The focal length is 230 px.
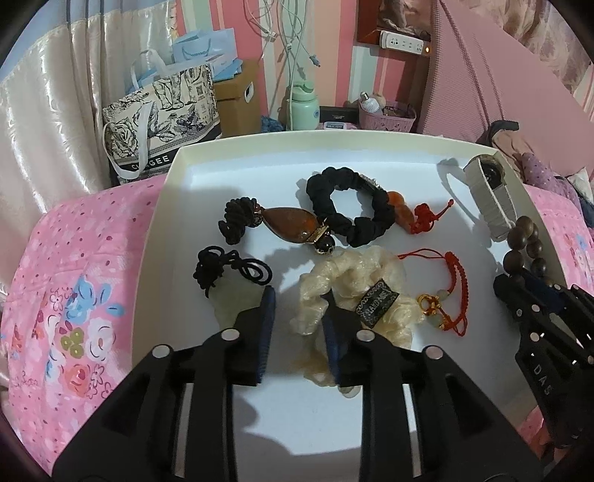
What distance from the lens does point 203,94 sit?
1.145 ft

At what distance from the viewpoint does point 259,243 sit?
0.493ft

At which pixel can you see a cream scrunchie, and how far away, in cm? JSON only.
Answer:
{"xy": [356, 285], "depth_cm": 11.4}

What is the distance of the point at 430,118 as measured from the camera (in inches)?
22.82

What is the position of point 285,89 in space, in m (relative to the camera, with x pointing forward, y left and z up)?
(0.674, 0.038, 0.505)

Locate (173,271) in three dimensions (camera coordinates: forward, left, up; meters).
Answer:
(0.137, 0.082, -0.024)

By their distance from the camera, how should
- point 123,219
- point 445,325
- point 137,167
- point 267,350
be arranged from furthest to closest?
point 137,167
point 123,219
point 445,325
point 267,350

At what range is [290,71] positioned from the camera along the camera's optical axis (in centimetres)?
61.1

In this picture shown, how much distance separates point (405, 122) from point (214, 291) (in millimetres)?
777

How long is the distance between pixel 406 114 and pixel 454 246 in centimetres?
73.8

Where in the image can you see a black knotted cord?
[211,266]

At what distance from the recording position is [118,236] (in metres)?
0.14

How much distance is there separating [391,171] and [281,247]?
118 mm

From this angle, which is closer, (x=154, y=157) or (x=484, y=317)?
(x=484, y=317)

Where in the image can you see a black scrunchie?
(349,218)

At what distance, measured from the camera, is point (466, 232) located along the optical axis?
15.3cm

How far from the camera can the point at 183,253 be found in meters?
0.15

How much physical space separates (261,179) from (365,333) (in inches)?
5.46

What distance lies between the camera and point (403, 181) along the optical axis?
7.01 inches

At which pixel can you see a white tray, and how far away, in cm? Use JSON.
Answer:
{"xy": [178, 192], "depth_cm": 15.5}

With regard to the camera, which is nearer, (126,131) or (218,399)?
(218,399)
